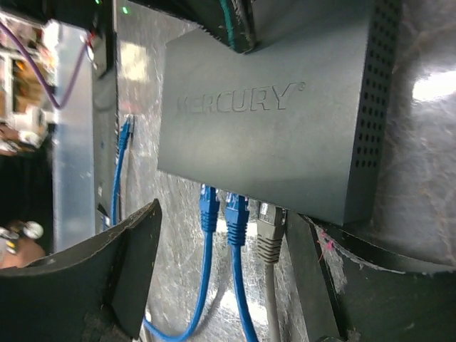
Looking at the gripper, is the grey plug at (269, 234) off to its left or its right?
right

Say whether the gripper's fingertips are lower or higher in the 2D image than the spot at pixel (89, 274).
higher

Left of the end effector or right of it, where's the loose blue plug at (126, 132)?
left

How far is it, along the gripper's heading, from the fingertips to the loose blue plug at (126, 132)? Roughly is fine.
~173mm

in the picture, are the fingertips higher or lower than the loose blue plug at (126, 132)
lower

